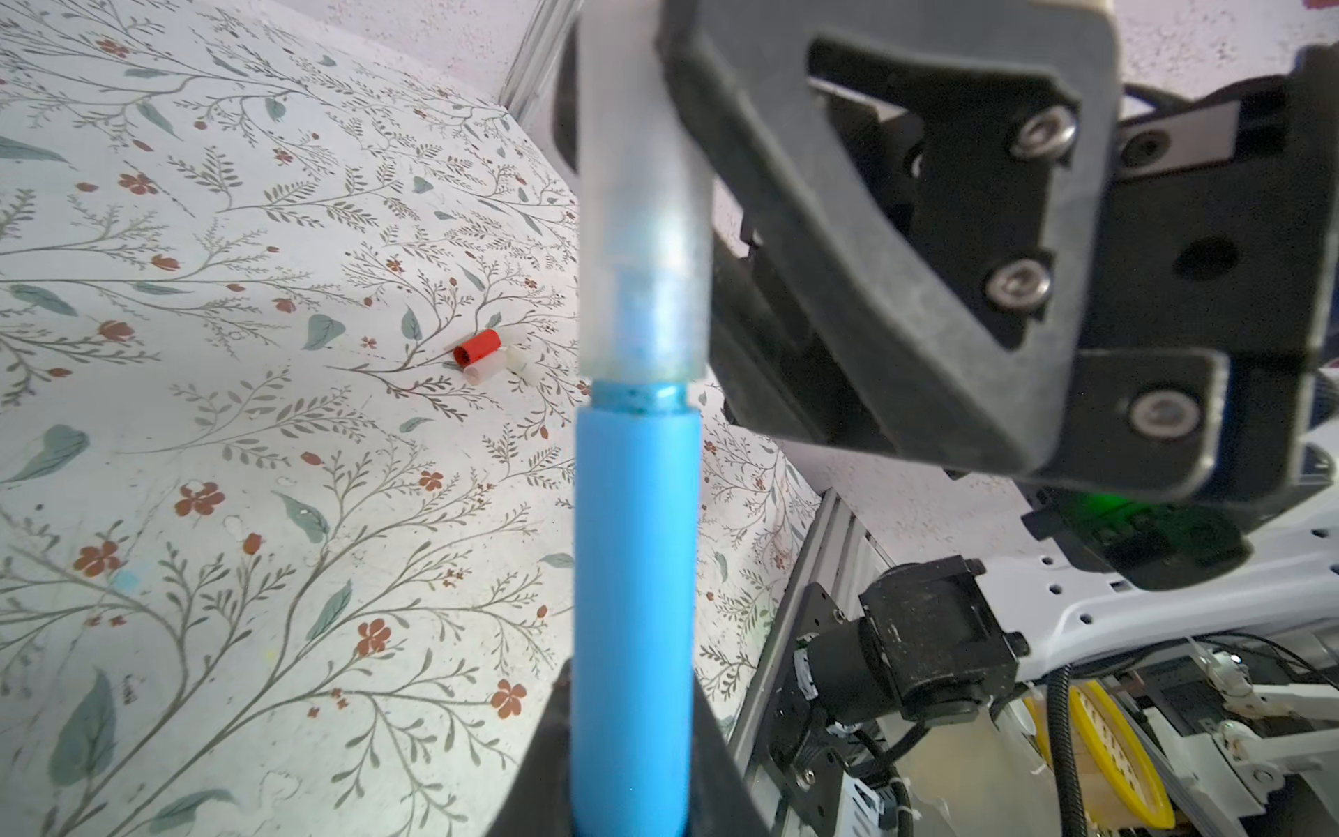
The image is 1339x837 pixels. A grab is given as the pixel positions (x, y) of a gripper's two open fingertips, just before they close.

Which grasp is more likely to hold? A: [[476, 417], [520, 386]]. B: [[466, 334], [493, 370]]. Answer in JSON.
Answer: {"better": "B", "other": "misses"}

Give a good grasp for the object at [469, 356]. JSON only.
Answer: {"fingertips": [[460, 334], [494, 372]]}

